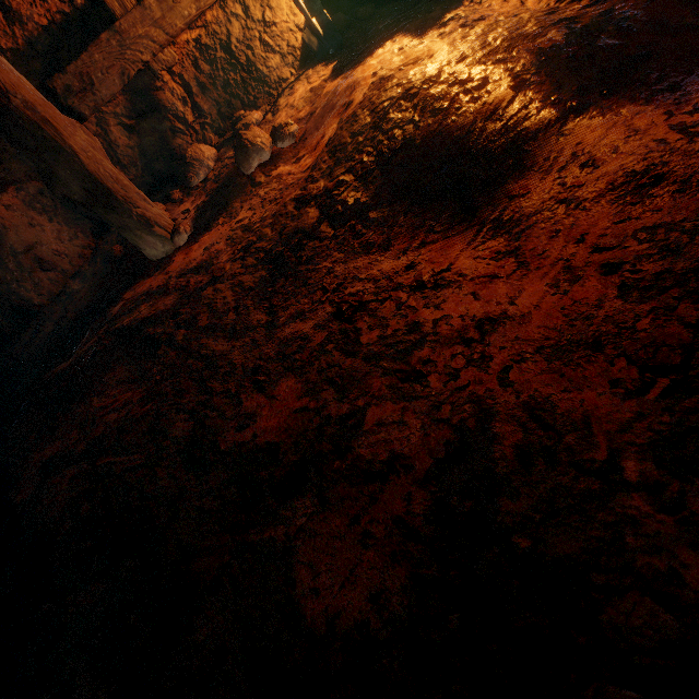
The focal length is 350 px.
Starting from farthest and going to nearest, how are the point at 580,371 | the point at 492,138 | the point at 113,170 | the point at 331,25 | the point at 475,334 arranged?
the point at 331,25 > the point at 113,170 > the point at 492,138 > the point at 475,334 > the point at 580,371

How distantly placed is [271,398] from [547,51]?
211 cm

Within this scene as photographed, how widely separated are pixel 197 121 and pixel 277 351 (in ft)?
9.74

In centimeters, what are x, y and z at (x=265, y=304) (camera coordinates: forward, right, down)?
(191, -46, -25)

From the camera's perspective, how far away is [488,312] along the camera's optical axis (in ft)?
4.28

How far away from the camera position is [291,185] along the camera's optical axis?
8.24ft

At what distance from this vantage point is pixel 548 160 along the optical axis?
1.51m

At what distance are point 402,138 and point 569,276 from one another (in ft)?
4.12

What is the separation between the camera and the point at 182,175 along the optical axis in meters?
3.17

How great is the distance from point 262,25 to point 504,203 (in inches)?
124

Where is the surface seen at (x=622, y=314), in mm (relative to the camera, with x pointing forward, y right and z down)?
(1101, 858, -112)

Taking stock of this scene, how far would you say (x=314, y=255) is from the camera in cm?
197

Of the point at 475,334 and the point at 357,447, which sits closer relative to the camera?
the point at 357,447

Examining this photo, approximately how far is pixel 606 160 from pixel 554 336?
2.56 feet

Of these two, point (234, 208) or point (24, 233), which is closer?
point (234, 208)

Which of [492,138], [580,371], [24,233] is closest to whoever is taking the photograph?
[580,371]

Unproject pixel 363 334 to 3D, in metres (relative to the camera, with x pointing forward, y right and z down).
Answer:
(1.49, 0.06, -0.06)

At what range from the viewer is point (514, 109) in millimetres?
1658

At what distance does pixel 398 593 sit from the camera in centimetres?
86

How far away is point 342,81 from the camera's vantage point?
8.65 ft

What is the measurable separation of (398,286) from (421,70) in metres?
1.48

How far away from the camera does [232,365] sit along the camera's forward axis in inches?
65.0

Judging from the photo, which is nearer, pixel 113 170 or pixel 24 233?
pixel 113 170
